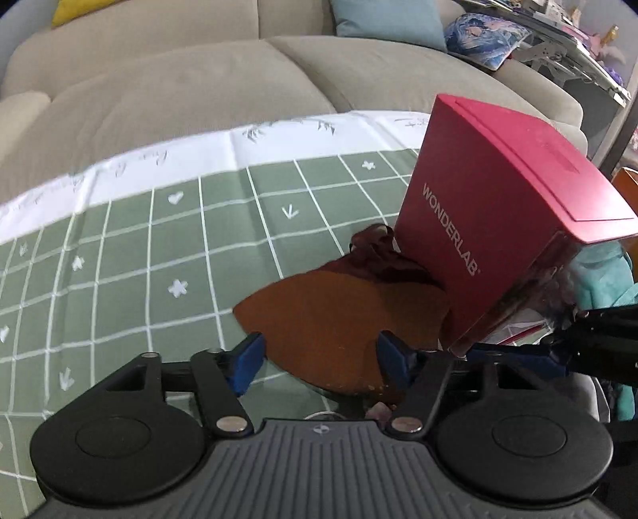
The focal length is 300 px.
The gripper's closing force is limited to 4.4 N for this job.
1. From where this photo was taken, how far away is the brown drawstring pouch seen at (343,319)? Reply in plain English.
That's 173 millimetres.
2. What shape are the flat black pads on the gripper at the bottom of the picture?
The pads are round, like discs.
3. Quick sanity check: the green checked tablecloth seen at (159,259) more than 330 millimetres out from the camera? Write 1 for yes and 0 for no.
0
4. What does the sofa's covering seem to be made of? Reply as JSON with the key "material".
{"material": "fabric"}
5. Find the distance between the spot at (75,356) and the camera. Reply in plain English.
Depth: 140 millimetres.
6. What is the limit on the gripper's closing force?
The closing force is limited to 4.4 N.
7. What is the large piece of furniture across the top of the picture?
It is a beige sofa.
